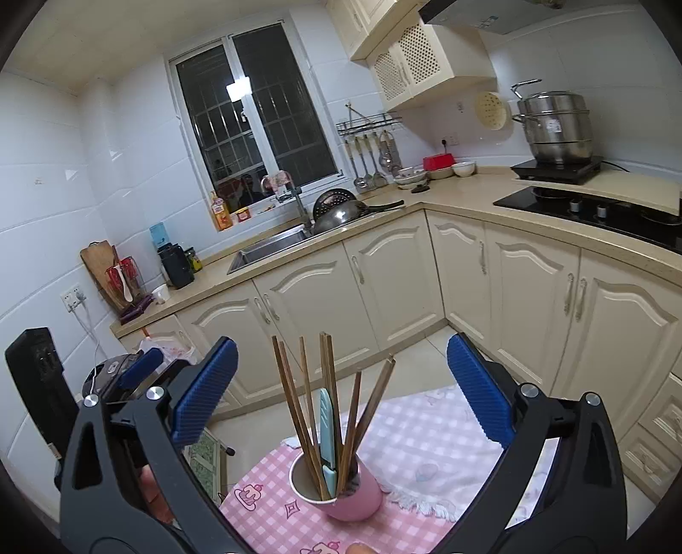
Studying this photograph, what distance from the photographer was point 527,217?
2.095 ft

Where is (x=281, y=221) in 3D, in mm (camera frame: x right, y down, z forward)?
(-391, -259, 1617)

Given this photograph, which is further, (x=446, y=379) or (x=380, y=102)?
(x=380, y=102)

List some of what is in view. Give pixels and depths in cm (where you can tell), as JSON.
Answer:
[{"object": "light blue knife", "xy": [326, 426], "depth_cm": 23.0}, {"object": "pink cup", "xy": [356, 497]}, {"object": "pink checked cloth", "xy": [264, 507]}]

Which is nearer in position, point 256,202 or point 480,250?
point 480,250

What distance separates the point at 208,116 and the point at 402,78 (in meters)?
1.24

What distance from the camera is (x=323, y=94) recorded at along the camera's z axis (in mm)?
1447

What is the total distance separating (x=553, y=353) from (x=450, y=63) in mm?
1231

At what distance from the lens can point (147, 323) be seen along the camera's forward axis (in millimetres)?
991

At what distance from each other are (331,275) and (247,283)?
0.37 metres

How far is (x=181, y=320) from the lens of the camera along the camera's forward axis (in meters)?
1.04

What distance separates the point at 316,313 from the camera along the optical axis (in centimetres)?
120.7

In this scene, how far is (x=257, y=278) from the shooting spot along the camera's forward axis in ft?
3.58

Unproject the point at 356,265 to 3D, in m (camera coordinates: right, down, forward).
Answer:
(0.060, 0.012, 1.195)

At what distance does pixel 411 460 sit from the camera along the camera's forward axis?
0.28 metres

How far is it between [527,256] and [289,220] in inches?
52.88

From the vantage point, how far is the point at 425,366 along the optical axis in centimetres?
126.3

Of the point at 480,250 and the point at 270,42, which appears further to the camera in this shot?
the point at 270,42
